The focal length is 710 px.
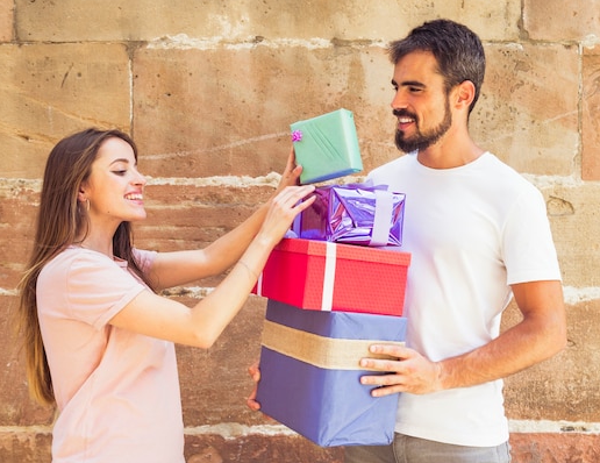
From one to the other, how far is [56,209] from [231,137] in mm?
1167

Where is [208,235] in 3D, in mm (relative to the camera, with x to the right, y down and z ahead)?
(-381, 17, 2947)

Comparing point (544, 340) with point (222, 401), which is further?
point (222, 401)

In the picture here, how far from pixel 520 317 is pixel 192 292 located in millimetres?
1367

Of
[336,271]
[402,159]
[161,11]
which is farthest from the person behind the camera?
[161,11]

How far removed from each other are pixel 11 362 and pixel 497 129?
7.38 feet

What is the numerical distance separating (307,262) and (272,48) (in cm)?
150

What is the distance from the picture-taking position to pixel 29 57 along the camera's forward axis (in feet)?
9.61

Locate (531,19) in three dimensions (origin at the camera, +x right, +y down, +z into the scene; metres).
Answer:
(0.96, -0.88, 2.98)

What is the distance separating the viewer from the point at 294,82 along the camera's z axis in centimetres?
296

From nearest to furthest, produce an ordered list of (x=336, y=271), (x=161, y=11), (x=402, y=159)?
(x=336, y=271), (x=402, y=159), (x=161, y=11)

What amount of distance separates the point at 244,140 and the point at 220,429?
47.8 inches

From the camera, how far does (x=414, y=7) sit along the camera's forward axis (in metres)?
2.96

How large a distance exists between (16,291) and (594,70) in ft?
8.43

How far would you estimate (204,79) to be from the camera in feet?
9.69

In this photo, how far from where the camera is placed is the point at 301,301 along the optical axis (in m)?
1.73

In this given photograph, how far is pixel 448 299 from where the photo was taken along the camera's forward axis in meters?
1.90

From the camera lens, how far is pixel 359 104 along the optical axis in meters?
2.97

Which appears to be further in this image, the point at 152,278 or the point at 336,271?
the point at 152,278

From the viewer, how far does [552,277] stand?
71.1 inches

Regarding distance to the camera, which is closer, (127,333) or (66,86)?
(127,333)

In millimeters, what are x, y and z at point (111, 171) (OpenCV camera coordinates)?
(-522, -166, 1944)

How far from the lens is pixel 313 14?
9.66 ft
